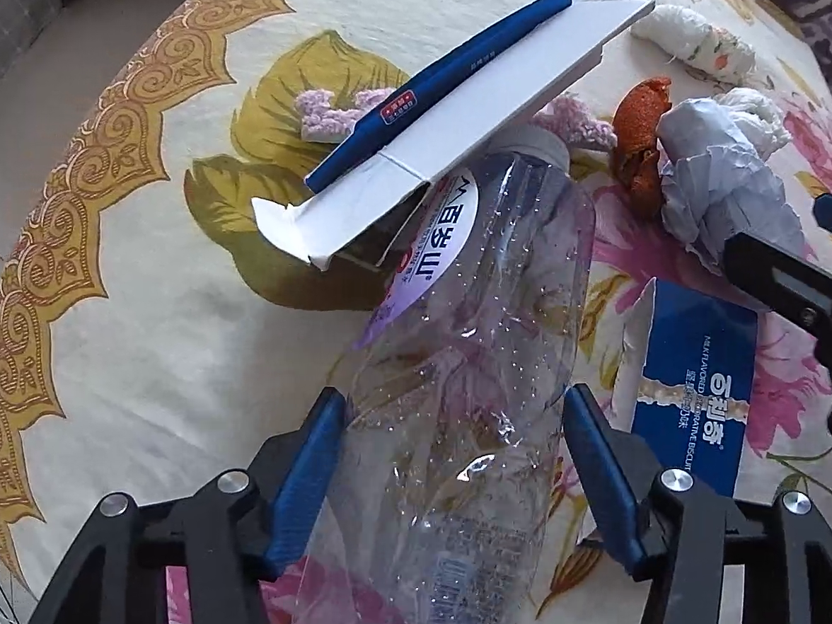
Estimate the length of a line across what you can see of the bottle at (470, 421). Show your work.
Actual span ≈ 5.2 cm
Edges: (351, 391), (557, 443)
Span in pixels = √((557 - 351)² + (443 - 391)²) = 212 px
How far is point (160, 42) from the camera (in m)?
0.196
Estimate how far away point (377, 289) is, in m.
0.161
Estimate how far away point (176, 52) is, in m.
0.193
